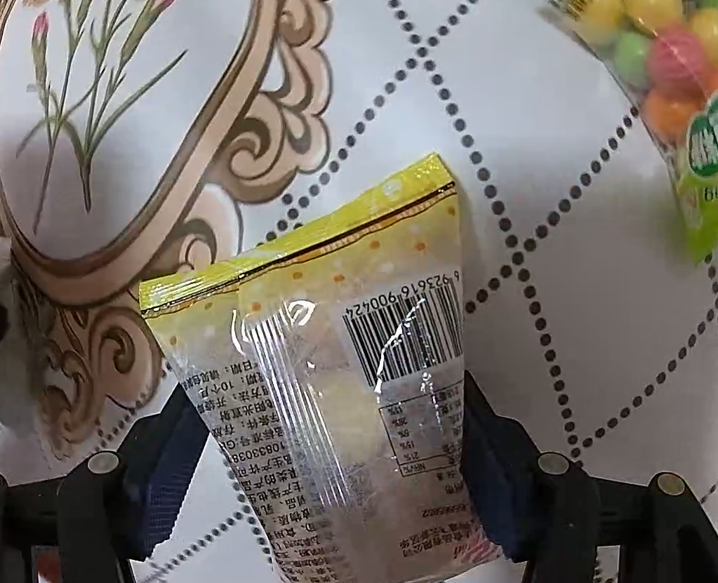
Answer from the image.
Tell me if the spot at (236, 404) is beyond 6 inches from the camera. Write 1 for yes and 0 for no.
0
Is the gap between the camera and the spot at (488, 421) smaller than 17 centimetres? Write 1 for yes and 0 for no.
1
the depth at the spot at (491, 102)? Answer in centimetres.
About 10.9 centimetres.
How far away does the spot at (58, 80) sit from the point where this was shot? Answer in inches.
About 5.6 inches.
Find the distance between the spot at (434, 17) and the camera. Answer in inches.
Its depth is about 4.3 inches.
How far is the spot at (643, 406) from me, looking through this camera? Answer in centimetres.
11.0 centimetres or so.
